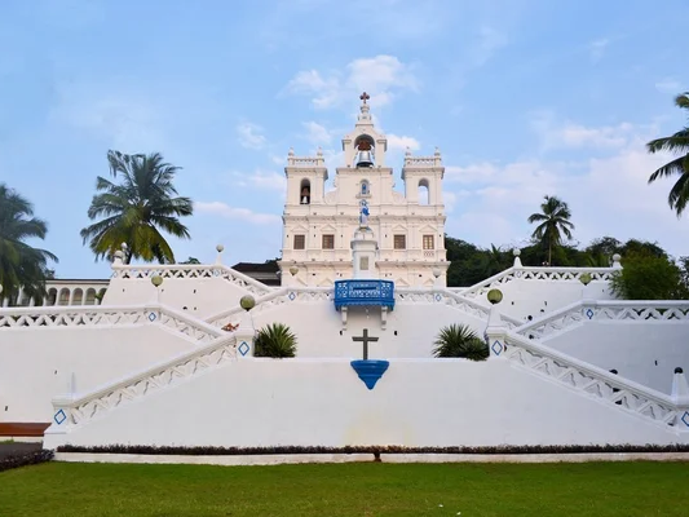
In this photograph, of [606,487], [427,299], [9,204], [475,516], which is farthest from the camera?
[9,204]

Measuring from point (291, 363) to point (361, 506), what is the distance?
5441mm

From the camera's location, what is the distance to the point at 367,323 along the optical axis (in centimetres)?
2167

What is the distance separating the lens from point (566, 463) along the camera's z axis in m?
11.9

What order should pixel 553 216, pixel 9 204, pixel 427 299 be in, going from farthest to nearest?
pixel 553 216 > pixel 9 204 > pixel 427 299

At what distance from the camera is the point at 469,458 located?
1228 cm

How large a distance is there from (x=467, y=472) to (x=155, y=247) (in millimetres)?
26076

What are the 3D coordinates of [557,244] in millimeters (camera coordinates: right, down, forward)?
(16894, -1076, 45892)

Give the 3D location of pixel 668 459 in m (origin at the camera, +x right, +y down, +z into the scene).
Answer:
(6.63, 4.11, 11.78)

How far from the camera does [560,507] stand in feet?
27.1

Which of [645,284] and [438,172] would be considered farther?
[438,172]

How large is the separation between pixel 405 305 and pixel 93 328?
423 inches

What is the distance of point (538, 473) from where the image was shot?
10.9 meters

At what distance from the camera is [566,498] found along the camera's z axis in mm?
8824

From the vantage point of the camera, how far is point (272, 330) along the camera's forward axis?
1622 centimetres

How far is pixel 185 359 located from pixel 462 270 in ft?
146

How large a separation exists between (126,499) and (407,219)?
38.6 metres

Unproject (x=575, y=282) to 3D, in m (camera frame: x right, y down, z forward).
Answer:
(10.08, 1.04, 25.23)

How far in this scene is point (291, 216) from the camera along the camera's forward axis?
46.8 m

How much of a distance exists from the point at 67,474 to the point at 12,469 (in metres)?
1.25

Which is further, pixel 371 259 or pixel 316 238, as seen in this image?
pixel 316 238

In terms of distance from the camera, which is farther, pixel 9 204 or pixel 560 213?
pixel 560 213

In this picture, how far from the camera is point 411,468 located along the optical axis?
37.5 feet
